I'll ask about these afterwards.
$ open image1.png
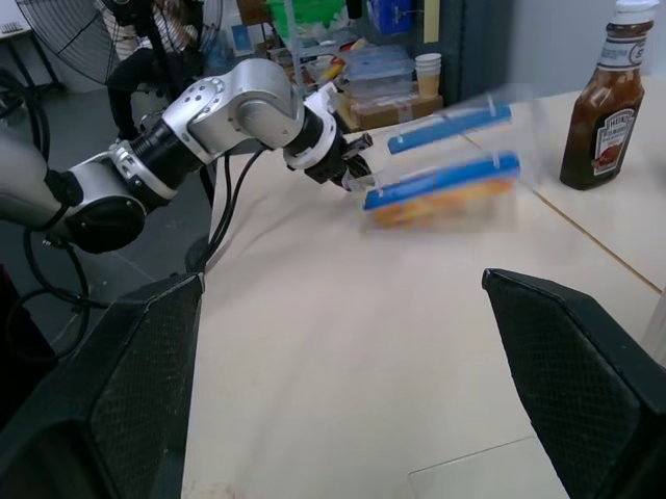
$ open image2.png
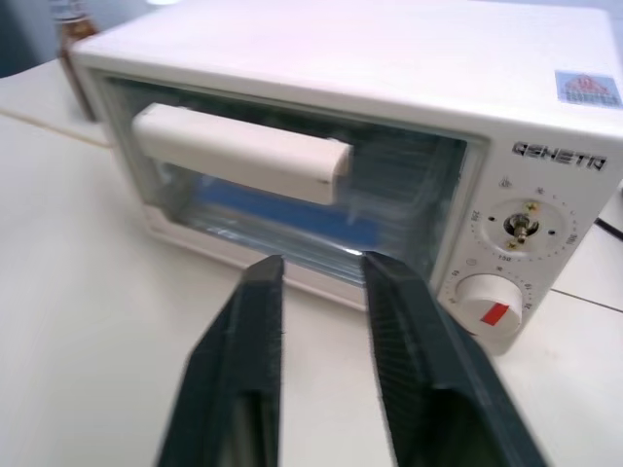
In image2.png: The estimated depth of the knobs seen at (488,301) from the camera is 21.9 centimeters.
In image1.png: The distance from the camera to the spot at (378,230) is 45.3 centimeters.
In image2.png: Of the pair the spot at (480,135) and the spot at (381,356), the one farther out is the spot at (480,135).
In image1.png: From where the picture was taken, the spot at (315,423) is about 28.1 centimeters away.
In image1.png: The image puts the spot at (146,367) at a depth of 6.9 centimeters.
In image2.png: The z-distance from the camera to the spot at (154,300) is 33.4 centimeters.
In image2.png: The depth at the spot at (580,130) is 15.7 centimeters.
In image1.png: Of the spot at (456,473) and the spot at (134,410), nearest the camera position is the spot at (134,410).
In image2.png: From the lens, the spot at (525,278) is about 21.0 centimeters away.
